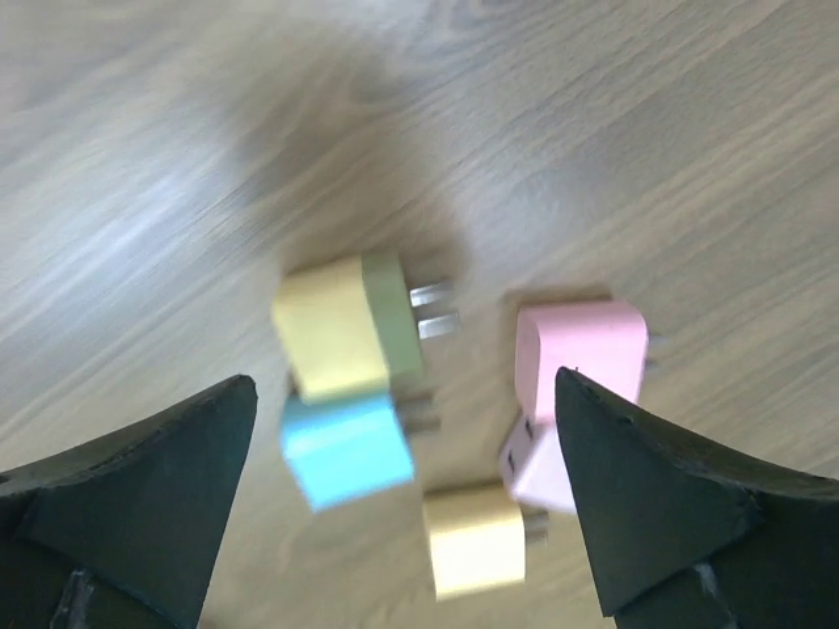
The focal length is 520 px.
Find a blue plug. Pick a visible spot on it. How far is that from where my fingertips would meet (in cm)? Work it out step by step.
Where the fingertips would meet: at (403, 385), depth ≈ 14.9 cm
Blue plug: at (345, 446), depth ≈ 18.9 cm
Ahead = object depth − fingertip depth = 18.9 − 14.9 = 4.0 cm
Right of the fingertips ≈ -2.3 cm
Down from the fingertips ≈ 2.7 cm
Straight-line distance = √(ahead² + right² + down²) = √(4.0² + (-2.3)² + 2.7²) = 5.3 cm
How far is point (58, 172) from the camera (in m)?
0.162
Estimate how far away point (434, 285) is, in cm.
20.0
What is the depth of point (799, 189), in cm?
21.0
